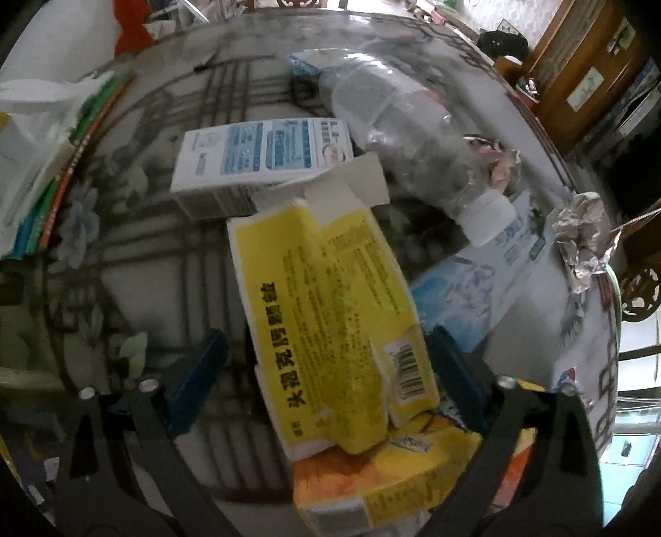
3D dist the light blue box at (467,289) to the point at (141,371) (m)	0.21
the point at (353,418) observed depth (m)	0.08
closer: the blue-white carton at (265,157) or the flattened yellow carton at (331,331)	flattened yellow carton
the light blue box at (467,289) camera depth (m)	0.12
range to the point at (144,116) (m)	0.19
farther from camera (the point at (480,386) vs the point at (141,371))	point at (141,371)
